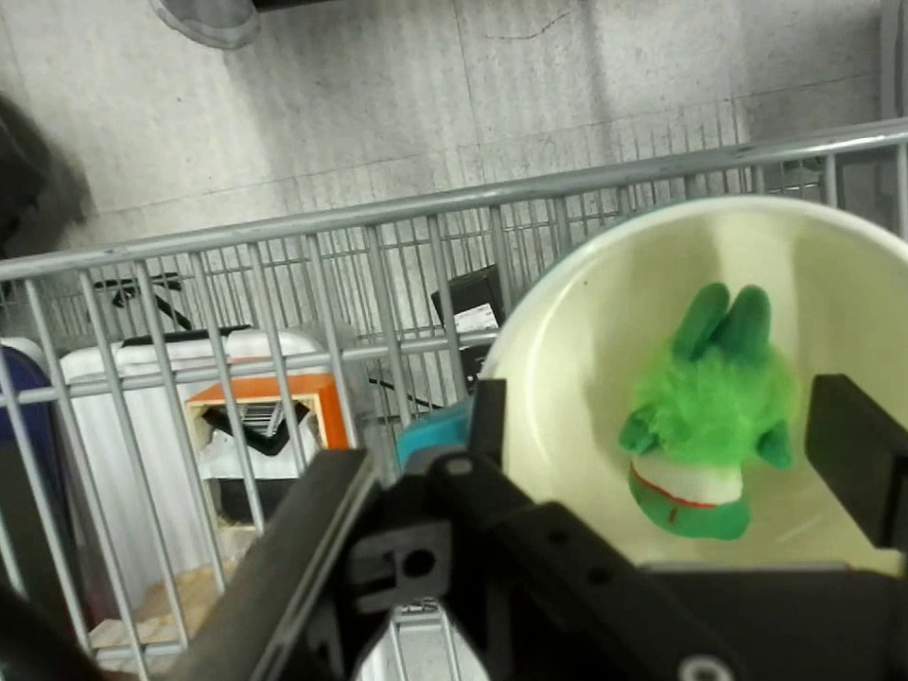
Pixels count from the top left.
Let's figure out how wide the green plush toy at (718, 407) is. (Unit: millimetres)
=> 46
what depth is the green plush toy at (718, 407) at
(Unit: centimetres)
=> 18.9
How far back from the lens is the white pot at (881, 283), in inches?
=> 6.9
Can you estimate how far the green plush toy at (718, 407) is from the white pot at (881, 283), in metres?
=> 0.052
